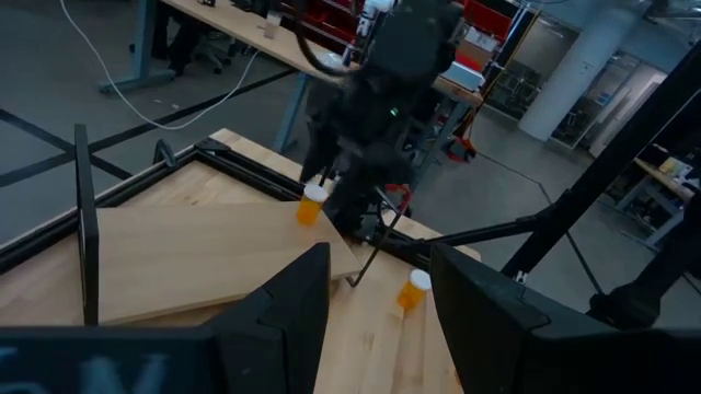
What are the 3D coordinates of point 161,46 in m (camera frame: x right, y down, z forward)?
(-1.589, -1.280, 2.920)

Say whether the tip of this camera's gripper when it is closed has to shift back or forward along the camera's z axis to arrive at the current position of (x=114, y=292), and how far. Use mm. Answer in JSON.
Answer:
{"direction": "forward", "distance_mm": 310}

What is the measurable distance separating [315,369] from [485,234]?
0.688 m

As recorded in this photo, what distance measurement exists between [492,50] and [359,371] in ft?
8.916

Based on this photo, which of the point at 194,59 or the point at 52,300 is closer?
the point at 52,300

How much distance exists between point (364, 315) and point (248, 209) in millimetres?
280

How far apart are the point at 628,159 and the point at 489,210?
292.6 centimetres

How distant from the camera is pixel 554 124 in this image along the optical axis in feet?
16.563

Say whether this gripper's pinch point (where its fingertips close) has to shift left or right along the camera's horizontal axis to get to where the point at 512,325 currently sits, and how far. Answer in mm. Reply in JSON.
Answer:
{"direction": "right", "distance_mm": 19}

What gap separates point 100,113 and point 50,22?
4.777ft

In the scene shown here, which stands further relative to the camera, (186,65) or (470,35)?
(186,65)

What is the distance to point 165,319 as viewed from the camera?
0.469 meters

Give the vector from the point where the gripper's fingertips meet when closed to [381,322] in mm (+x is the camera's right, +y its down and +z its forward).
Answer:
(40, 194, 509)

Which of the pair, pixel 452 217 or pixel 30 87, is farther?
pixel 452 217

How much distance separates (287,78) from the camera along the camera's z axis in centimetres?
415.2

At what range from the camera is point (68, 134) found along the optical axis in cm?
193.3

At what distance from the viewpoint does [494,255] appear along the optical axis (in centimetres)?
263.5

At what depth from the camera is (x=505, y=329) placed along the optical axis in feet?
0.216

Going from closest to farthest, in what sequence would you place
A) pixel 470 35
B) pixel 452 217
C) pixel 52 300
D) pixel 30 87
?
pixel 52 300 < pixel 30 87 < pixel 470 35 < pixel 452 217

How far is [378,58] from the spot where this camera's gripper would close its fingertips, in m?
0.280

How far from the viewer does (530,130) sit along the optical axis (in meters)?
5.175

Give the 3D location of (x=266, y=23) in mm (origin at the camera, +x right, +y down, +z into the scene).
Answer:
(-589, -1213, 2415)

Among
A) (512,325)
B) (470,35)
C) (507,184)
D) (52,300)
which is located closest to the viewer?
(512,325)

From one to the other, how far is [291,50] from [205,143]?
5.198 feet

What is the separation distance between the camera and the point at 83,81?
7.869ft

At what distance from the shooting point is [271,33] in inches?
86.80

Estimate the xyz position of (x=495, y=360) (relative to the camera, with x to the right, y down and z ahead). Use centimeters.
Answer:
(2.8, 3.2, 6.9)
